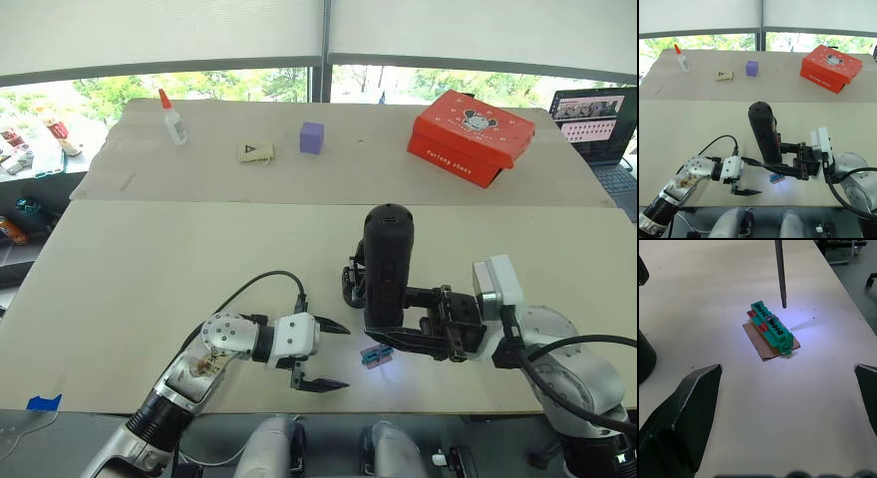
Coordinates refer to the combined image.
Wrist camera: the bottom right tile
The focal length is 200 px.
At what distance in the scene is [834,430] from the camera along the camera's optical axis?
3.68 inches

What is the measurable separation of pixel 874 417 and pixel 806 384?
41 mm

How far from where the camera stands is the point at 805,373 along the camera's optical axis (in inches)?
4.67

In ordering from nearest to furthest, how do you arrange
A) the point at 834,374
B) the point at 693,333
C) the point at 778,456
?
the point at 778,456
the point at 834,374
the point at 693,333

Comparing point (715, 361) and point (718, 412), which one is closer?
point (718, 412)

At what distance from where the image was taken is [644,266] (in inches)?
4.15

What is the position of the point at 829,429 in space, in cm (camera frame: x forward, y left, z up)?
(9.4, -3.5, -3.5)

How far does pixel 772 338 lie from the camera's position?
5.15 inches

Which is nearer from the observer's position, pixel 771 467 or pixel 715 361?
pixel 771 467

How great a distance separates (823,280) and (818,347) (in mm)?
97

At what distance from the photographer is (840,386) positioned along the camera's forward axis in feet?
0.36

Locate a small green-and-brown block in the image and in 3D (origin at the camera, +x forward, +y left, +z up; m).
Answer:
[771,329], at (0.129, -0.009, 0.019)

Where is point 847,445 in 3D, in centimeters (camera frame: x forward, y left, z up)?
(8.8, -4.2, -4.0)

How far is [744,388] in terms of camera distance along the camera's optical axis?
4.50 inches

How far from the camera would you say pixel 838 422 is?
0.10 m

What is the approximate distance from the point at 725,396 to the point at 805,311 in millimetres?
98

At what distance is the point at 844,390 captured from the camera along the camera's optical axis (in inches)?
4.23

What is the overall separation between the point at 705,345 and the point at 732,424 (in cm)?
6.6
